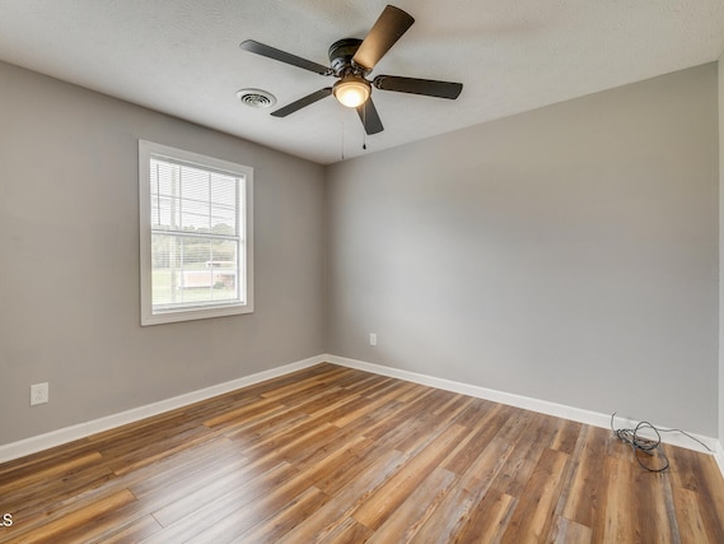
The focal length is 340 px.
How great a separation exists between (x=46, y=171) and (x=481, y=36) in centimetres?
294

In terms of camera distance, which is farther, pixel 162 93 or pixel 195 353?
pixel 195 353

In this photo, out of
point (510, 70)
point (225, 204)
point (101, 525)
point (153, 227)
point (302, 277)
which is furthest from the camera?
point (302, 277)

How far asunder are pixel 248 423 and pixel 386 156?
118 inches

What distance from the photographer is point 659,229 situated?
2.43 meters

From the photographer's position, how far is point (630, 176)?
253cm

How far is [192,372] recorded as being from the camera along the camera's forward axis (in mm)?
3073

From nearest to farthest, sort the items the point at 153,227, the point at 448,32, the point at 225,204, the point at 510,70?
1. the point at 448,32
2. the point at 510,70
3. the point at 153,227
4. the point at 225,204

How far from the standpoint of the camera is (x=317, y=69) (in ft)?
6.21

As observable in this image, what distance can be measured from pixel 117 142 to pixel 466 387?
3.65 meters

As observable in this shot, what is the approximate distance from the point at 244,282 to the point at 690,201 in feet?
12.0

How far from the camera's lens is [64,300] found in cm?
236

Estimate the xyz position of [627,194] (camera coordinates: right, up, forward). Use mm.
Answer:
(1930, 566, 2539)

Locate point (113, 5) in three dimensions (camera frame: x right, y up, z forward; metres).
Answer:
(-1.25, 1.34, 1.69)

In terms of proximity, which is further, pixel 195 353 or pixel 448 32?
pixel 195 353

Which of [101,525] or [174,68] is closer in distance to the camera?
[101,525]

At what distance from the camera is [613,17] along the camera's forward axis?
1835mm

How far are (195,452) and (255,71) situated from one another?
8.43 ft

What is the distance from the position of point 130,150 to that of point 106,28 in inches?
39.9

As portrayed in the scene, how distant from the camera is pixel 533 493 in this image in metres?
1.89

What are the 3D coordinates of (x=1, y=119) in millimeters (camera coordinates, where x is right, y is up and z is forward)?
(-2284, 968, 2107)

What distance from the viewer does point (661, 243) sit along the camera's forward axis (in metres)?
2.43

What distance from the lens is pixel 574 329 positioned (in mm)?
2754
